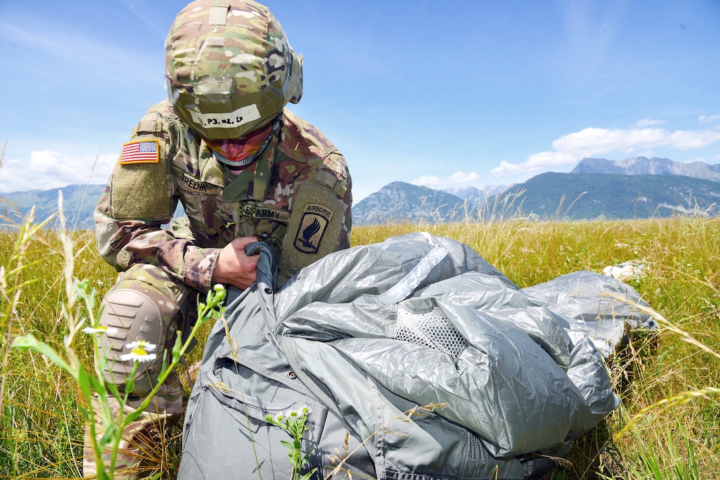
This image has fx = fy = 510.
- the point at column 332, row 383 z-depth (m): 0.76
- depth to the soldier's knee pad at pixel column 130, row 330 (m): 0.90
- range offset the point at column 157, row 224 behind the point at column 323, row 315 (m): 0.28
